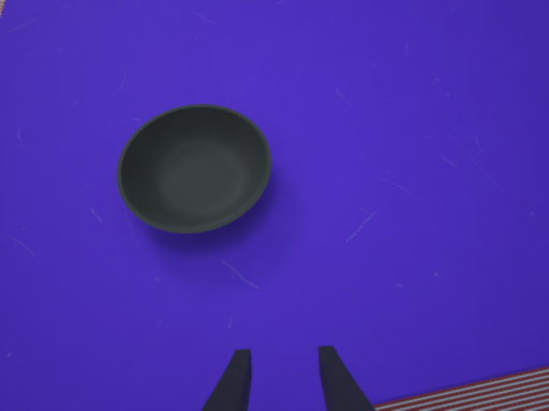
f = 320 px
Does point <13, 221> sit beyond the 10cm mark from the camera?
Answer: yes
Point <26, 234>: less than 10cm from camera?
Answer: no
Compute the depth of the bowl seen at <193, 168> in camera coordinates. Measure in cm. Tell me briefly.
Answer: Roughly 24.4cm.
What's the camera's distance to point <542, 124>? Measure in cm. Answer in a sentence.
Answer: It's 27.1cm away.
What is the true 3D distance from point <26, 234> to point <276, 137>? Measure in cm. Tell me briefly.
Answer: About 19.4cm, straight-line.
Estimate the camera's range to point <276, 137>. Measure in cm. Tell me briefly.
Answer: 26.3cm or so.
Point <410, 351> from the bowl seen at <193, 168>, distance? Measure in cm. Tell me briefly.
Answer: Best guess: 19.1cm.
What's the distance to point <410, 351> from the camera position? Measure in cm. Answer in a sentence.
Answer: It's about 19.3cm away.
